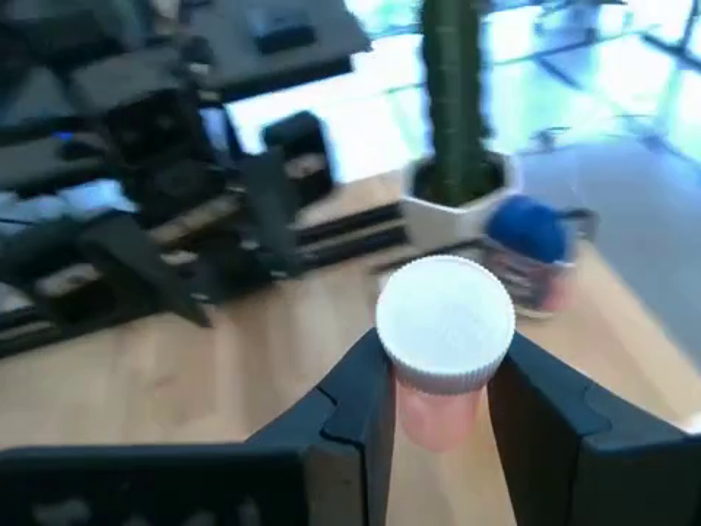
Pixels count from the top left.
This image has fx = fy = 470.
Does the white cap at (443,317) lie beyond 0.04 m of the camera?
Yep.

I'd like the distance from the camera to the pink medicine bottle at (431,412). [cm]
About 10.9 cm.

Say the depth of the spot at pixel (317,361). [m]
It's 0.566 m away.

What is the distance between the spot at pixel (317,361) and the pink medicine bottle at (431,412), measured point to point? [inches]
roughly 18.4 in

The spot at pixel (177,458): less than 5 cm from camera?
Yep.

